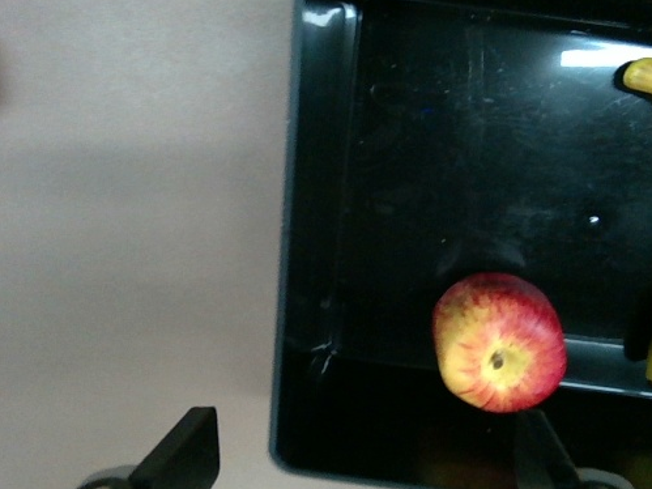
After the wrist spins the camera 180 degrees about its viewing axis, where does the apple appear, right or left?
left

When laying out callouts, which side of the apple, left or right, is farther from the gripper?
right

